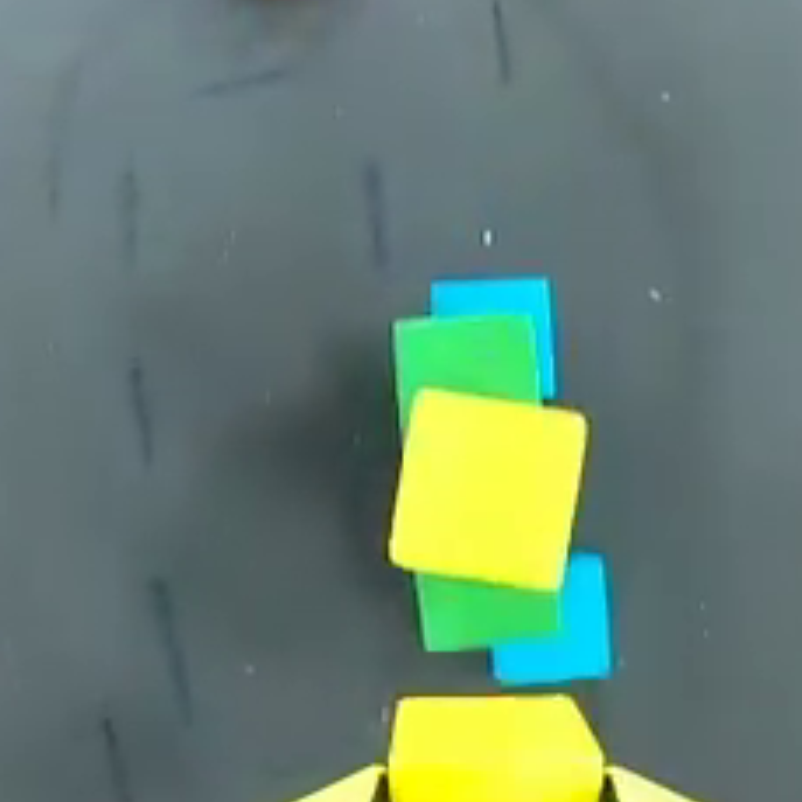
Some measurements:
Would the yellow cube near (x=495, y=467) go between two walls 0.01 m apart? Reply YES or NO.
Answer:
NO
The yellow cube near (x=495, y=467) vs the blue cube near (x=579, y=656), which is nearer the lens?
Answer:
The yellow cube, it seems.
